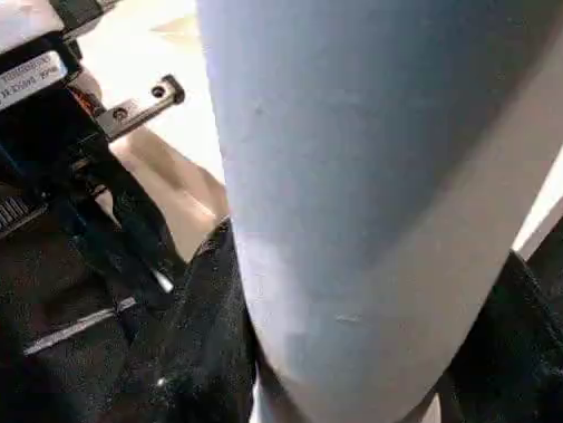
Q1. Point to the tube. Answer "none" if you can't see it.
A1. x=365, y=152

